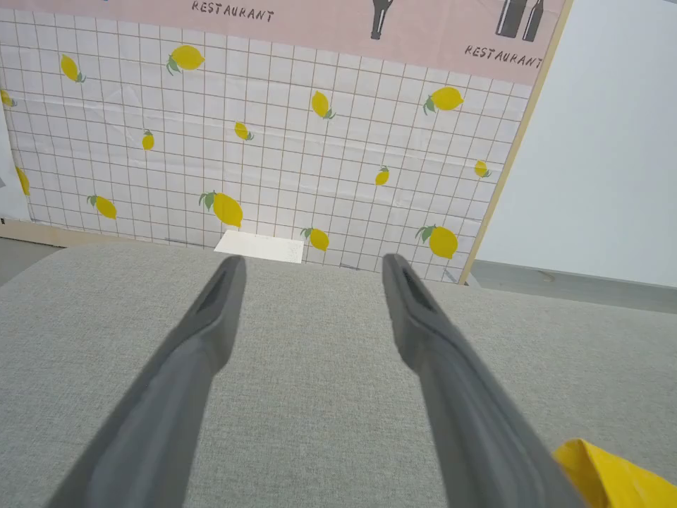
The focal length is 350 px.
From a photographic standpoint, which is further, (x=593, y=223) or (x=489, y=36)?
(x=593, y=223)

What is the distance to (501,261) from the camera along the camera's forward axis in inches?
48.15

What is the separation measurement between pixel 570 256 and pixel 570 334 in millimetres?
982

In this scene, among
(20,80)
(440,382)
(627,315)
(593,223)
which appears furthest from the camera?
(593,223)

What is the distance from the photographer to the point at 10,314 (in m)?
0.272

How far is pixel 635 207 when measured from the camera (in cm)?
114.5

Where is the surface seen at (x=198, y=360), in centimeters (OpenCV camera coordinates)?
(-3.0, 2.3, 7.1)

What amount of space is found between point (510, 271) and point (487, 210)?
417 mm

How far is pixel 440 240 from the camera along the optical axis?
0.966 meters

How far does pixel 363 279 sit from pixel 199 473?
28.2 cm

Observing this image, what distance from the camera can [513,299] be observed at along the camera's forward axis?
460mm

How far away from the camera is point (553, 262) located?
1.235 meters

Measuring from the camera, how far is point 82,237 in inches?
35.60

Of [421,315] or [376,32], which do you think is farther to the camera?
[376,32]

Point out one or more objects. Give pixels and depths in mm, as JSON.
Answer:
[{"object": "tiled lemon-print wall panel", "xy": [272, 142], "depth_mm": 813}]

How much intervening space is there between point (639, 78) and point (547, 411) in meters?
1.106

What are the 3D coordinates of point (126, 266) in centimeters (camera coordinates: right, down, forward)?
(-23.8, 1.4, 36.2)

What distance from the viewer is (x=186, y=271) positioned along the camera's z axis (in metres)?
0.372
